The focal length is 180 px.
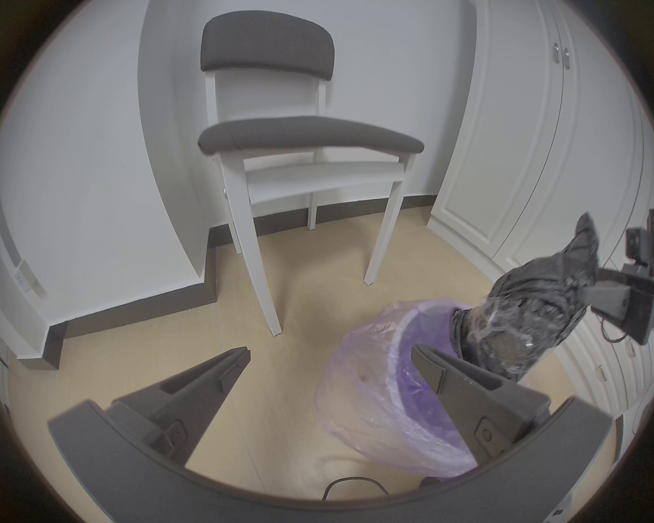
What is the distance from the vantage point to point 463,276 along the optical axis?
2.044ft

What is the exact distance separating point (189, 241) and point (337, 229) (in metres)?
0.59

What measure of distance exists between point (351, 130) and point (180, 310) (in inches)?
23.33

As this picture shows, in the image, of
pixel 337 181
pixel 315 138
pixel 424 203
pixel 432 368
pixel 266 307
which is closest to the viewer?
pixel 432 368

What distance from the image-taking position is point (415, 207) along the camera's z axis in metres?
1.10

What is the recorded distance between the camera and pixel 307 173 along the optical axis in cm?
21.6

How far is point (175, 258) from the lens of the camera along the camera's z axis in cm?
33.6

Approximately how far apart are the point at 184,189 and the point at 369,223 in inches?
30.79

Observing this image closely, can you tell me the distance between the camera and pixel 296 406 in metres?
0.29

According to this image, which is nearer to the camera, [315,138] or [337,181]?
[315,138]

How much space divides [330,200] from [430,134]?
2.321ft

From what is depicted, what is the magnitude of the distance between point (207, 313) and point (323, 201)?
0.62 meters

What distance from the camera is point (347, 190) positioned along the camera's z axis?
2.575 feet

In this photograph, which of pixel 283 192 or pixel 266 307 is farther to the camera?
pixel 266 307

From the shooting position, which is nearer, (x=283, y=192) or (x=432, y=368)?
(x=432, y=368)

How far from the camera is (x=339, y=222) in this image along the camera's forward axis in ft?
2.76

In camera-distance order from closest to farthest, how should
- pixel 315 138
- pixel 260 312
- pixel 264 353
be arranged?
pixel 315 138, pixel 264 353, pixel 260 312

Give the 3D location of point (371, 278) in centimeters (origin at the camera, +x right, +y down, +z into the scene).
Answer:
(14.3, 5.1, 54.3)

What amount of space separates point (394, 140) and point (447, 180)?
0.70 meters

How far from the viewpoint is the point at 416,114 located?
643mm

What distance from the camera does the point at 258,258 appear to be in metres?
0.25

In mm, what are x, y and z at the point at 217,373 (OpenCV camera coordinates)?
(-48, 49, 62)

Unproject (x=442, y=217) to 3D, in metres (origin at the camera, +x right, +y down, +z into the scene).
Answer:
(0.601, -0.231, 0.790)
